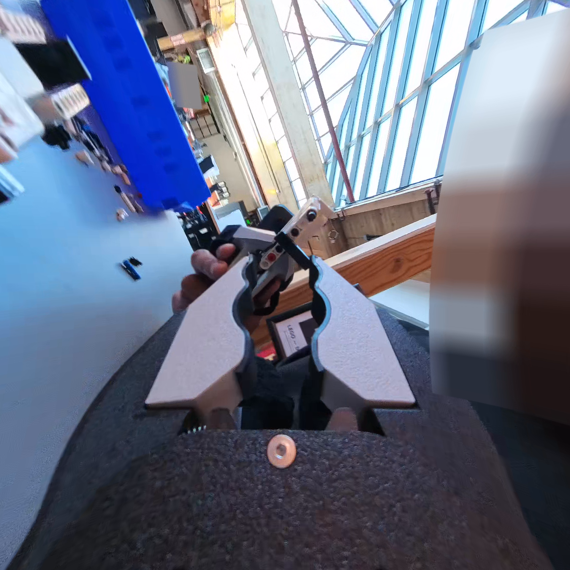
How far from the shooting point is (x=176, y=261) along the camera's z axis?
0.433 metres

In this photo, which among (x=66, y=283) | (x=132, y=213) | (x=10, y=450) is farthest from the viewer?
(x=132, y=213)

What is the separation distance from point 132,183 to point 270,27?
639.7cm

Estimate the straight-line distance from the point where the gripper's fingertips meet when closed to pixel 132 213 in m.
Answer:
0.273

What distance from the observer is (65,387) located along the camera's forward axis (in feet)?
0.402

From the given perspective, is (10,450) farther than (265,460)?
Yes

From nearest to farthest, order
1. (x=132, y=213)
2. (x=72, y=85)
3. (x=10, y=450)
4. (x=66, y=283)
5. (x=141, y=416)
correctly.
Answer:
1. (x=141, y=416)
2. (x=10, y=450)
3. (x=72, y=85)
4. (x=66, y=283)
5. (x=132, y=213)

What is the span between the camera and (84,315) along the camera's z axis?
0.155 meters

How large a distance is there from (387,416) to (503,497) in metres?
0.023

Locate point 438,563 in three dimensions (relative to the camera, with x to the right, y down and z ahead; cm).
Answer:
(2.4, 4.3, 3.7)

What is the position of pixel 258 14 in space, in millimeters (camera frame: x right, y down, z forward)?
(-497, -5125, 4524)

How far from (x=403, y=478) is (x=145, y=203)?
457mm

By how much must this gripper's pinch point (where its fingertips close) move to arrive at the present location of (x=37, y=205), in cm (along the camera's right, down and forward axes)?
(-16.2, -3.8, 0.4)

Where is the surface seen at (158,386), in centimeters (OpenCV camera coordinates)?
(-3.5, 2.8, 6.6)

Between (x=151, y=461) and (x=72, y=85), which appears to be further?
(x=72, y=85)

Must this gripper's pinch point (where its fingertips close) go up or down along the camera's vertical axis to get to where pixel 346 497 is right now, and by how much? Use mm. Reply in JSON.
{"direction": "down", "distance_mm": 53}

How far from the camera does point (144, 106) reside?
35.5 cm

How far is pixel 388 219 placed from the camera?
415.5 centimetres

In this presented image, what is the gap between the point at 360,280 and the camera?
914 millimetres

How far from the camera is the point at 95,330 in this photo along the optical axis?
0.161 m

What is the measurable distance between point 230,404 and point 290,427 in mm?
250

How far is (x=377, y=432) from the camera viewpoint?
60mm

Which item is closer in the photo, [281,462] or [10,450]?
[281,462]

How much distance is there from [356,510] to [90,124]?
43.7 cm

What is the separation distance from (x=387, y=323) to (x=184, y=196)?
0.398 meters

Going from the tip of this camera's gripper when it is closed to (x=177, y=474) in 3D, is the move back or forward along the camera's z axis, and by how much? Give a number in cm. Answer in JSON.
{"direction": "back", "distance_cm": 10.6}

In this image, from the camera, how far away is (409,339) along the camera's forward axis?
82 mm
